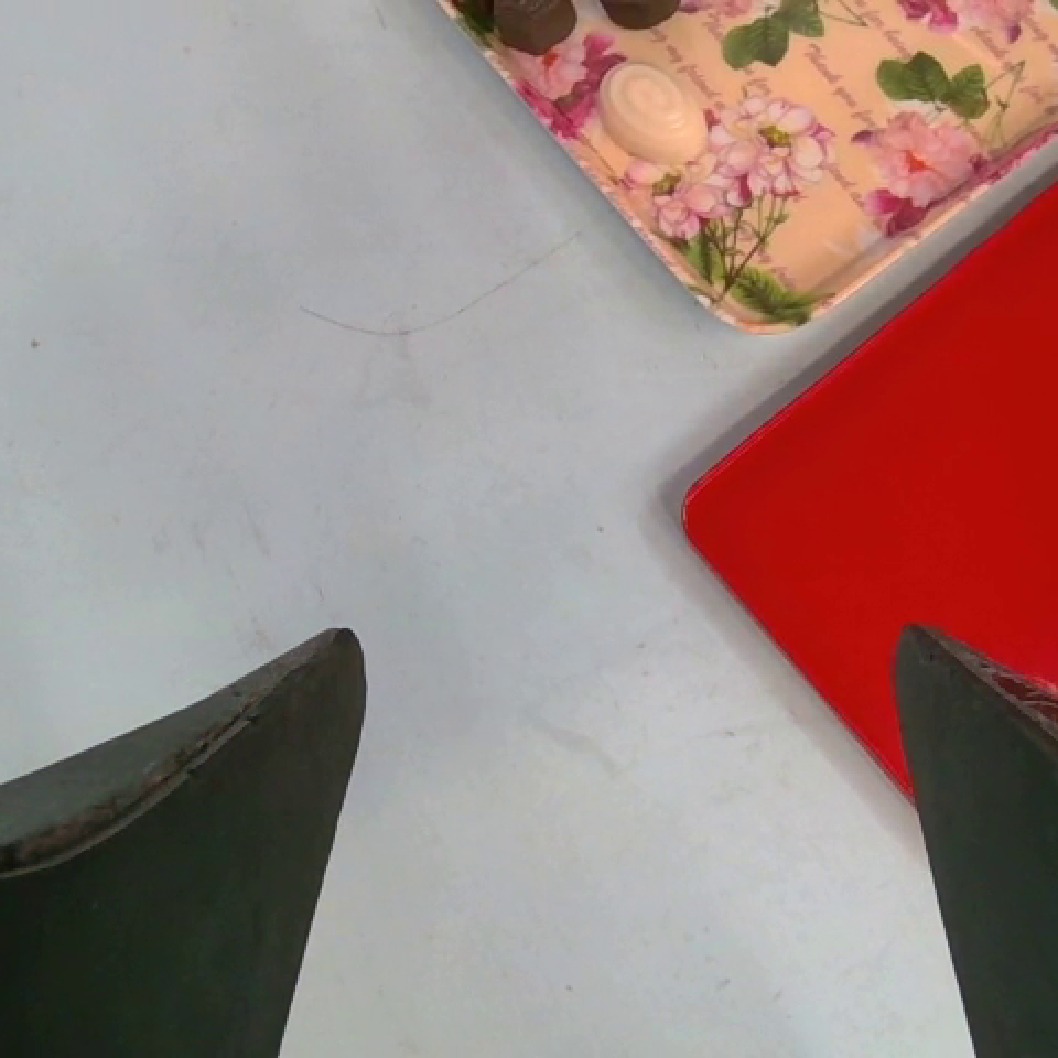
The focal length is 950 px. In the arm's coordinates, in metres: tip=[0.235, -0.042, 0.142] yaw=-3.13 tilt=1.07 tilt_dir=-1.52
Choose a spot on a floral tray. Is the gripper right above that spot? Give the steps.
Floral tray: at (884, 100)
Going straight down, the gripper lands at: (670, 674)
Error right in the picture: about 0.072 m
Error up in the picture: about 0.183 m
Picture right, in the arm's axes = (cos(yaw), sin(yaw)) = (cos(-3.13), sin(-3.13)) = (-1.000, -0.012)
Picture up, in the arm's axes = (-sin(yaw), cos(yaw)) = (0.012, -1.000)
Move = error right * picture right + error up * picture up = 0.072 * (-1.000, -0.012) + 0.183 * (0.012, -1.000) = (-0.070, -0.184) m
Goal = tip + move = (0.235, -0.042) + (-0.070, -0.184) = (0.165, -0.226) m
Distance to move = sqrt((-0.070)^2 + (-0.184)^2) = 0.197 m
Lined up (within 0.02 m)? 0.197 >= 0.02, so no
